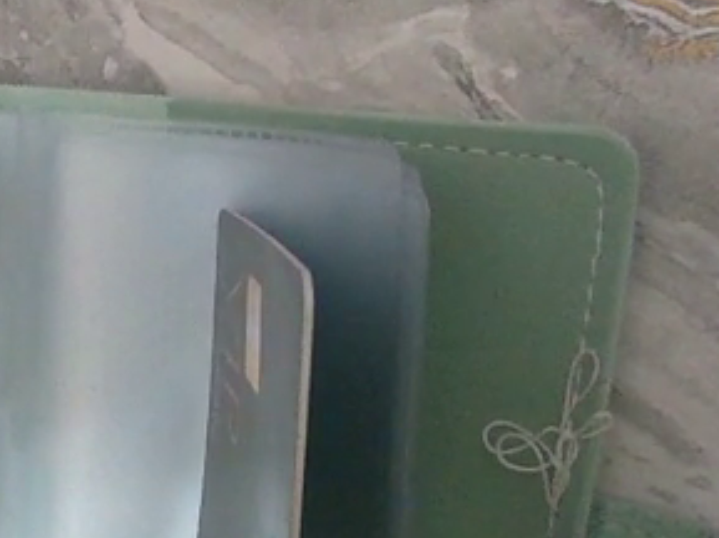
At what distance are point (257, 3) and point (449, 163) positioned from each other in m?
0.032

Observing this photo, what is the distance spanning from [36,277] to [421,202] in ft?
0.177

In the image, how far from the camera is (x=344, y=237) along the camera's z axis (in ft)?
0.392

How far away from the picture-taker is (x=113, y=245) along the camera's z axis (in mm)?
127

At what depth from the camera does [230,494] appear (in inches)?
4.65

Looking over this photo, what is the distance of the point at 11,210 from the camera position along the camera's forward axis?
0.429ft

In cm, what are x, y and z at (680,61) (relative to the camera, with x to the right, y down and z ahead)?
(3.5, -2.2, 11.1)

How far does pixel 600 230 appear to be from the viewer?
0.373 ft

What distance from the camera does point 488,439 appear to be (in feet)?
0.388

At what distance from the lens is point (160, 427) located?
0.127 meters

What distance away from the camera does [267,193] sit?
121mm

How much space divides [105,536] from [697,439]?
0.077m

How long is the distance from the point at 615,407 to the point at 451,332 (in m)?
0.021

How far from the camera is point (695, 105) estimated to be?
4.35 inches

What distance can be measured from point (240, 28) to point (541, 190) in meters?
0.043

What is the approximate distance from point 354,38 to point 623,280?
0.043 meters

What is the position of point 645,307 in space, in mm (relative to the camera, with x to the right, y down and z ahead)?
(32, 5, 113)

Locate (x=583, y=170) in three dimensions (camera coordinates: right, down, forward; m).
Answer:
(0.025, -0.011, 0.114)
